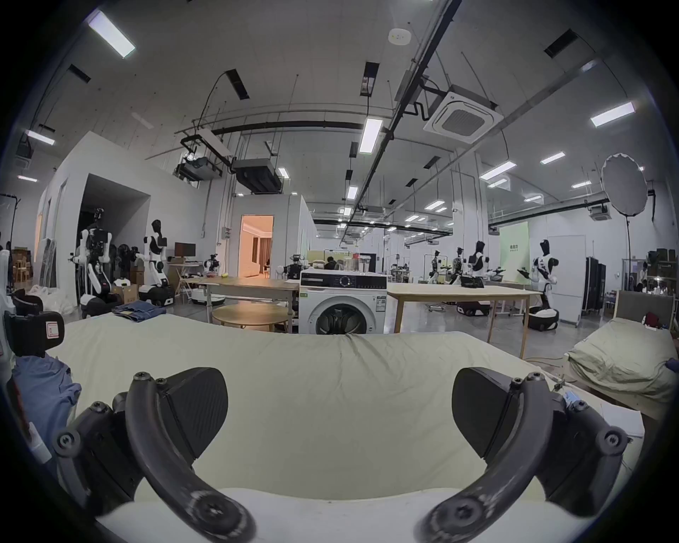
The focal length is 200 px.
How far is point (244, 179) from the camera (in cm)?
488.1
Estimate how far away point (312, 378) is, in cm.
51.3
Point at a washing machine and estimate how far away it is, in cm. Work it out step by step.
Location: (338, 300)
Endpoints: (299, 300), (385, 305)
Apparent size = sqrt((385 - 299)^2 + (305 - 300)^2) = 86 px
True size ≈ 57.4 cm
Distance = focal length * true size / apparent size = 200 * 57.4 / 86 = 133.5 cm
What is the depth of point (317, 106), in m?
3.698
